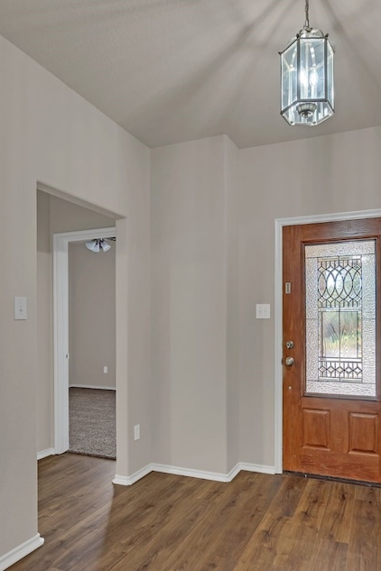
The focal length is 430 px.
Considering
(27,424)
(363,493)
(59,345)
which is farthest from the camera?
(59,345)

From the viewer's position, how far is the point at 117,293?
3431 mm

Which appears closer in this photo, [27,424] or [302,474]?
[27,424]

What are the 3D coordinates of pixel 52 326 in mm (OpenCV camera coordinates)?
(-1293, 397, 4123)

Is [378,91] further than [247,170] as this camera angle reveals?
No

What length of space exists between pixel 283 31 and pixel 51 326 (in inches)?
121

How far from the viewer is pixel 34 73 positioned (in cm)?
260

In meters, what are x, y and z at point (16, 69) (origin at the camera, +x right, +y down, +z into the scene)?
(-0.92, -1.15, 2.48)

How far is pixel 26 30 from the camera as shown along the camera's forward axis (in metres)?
2.34

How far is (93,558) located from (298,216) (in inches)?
108

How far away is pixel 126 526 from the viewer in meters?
2.57

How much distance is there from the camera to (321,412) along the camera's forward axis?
326cm

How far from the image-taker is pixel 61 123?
278 centimetres

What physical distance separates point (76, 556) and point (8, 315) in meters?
1.35

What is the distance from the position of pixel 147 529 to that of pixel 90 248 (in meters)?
5.68

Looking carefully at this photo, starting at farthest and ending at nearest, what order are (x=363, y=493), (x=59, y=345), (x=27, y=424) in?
1. (x=59, y=345)
2. (x=363, y=493)
3. (x=27, y=424)

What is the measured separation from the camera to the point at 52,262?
13.8 ft

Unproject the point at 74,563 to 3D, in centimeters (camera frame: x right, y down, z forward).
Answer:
(-61, 147, 218)

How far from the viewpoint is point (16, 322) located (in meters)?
2.36

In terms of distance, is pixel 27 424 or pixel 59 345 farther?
pixel 59 345

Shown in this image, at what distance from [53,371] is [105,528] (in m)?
1.83

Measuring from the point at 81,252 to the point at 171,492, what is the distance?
19.8 ft

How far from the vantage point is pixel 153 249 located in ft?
12.2
